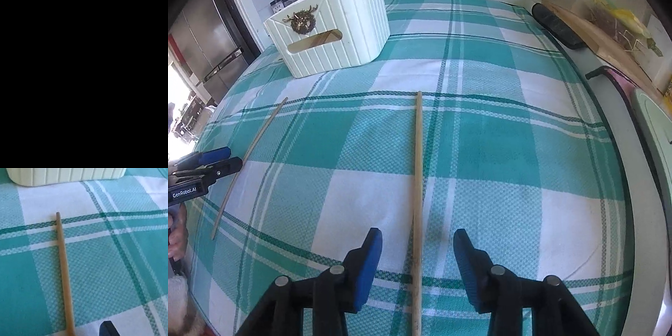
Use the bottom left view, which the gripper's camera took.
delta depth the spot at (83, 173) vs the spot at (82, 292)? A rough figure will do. ~3 inches
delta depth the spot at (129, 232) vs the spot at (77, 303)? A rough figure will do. ~2 inches
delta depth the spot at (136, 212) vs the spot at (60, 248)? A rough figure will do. ~2 inches
